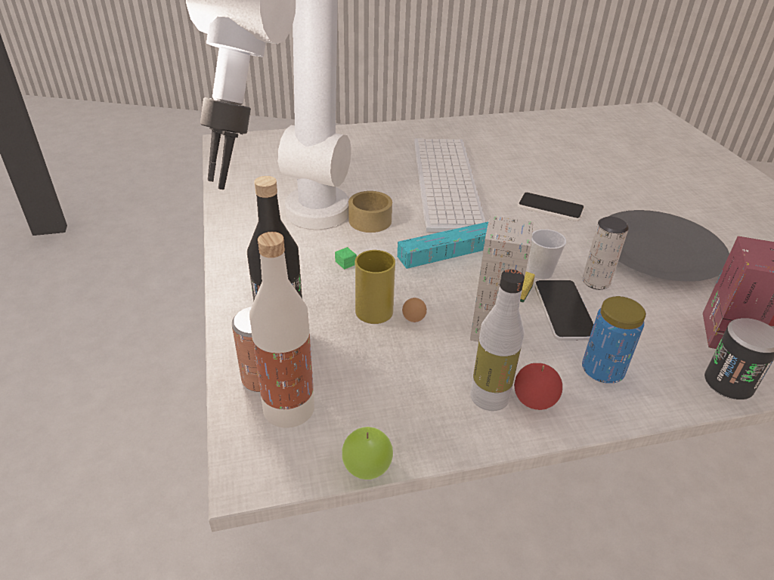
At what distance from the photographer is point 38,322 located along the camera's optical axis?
2379 mm

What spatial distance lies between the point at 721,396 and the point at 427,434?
1.542 ft

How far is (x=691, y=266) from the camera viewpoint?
1.221 meters

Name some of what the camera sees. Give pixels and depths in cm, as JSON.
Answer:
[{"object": "can", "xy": [605, 252], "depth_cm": 110.6}, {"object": "bottle", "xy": [499, 346], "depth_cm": 84.1}]

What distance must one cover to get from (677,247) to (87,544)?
1.672 meters

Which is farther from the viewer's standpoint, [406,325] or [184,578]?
[184,578]

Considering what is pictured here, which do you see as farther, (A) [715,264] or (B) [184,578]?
(B) [184,578]

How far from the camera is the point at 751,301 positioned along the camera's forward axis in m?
0.971

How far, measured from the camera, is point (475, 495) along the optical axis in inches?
72.23

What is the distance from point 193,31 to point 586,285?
3344mm

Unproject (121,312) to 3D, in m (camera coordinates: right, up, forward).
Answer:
(-1.051, -0.088, 2.437)

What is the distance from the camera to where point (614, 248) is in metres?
1.099

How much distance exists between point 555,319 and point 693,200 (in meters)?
0.611

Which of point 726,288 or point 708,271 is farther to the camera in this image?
point 708,271

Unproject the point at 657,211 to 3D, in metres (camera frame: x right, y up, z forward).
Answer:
(0.593, 0.171, 1.349)

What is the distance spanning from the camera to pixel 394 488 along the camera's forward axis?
82.7 centimetres

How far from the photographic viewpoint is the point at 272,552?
66.08 inches

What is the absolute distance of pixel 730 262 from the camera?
101.9 cm
